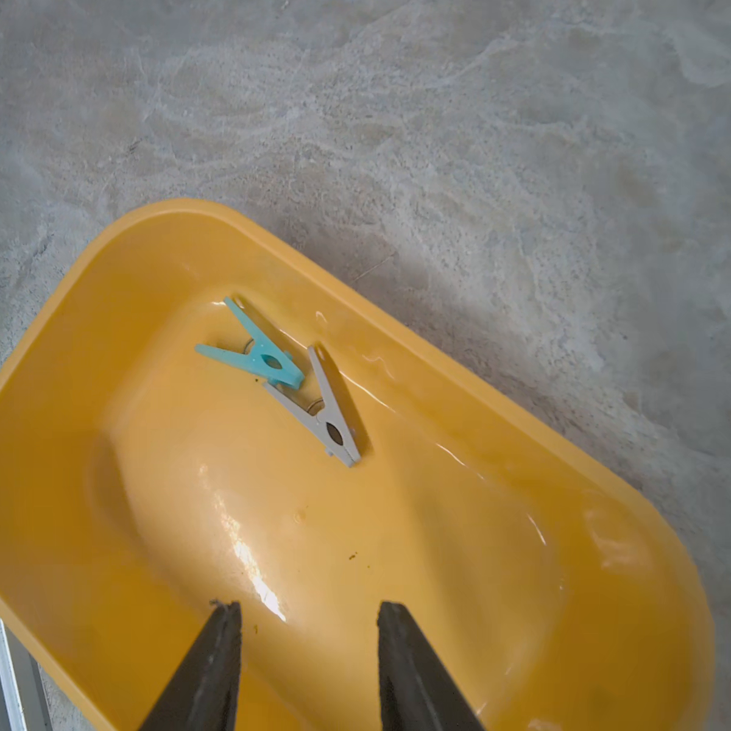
<question>If I want the fingers aimed exactly at the teal clothespin at x=264, y=356, how do I shift them without going forward? In m, please. Digits only. Count right and down as positive.</question>
<answer>-0.025, -0.007</answer>
<question>Which way to the storage box at x=160, y=212 from the tool tip, left or right?</question>
<answer>left</answer>
<question>Determine how far the end effector tips are from the grey clothespin at x=333, y=423. In m, please. Digits only.</question>
<answer>0.105</answer>
<question>If the hand keeps moving straight where it points, how far until the fingertips are level with the teal clothespin at x=264, y=356? In m, please. Digits only.</question>
<answer>0.127</answer>
<question>Self-check: in my camera frame, up or down to aim at the storage box at x=160, y=212?</question>
<answer>up</answer>
